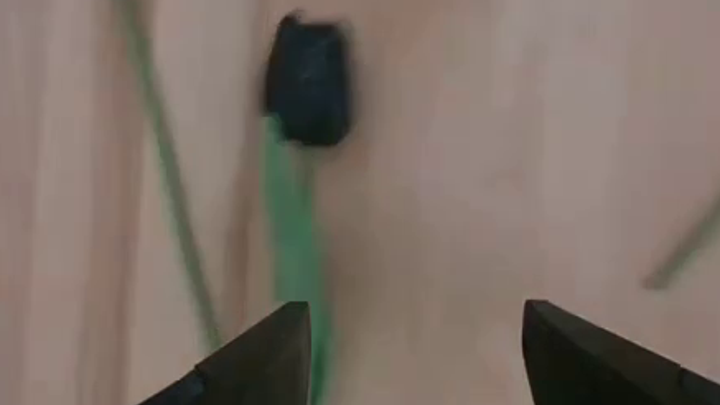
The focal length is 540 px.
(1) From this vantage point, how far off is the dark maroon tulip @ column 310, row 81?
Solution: Approx. 18.0 cm.
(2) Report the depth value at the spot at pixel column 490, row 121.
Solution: Approx. 20.4 cm.
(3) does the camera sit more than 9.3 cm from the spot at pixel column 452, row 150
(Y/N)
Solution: Y.
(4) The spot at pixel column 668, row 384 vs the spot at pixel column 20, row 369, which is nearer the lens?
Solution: The spot at pixel column 668, row 384.
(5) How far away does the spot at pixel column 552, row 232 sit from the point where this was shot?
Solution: Approx. 19.9 cm.
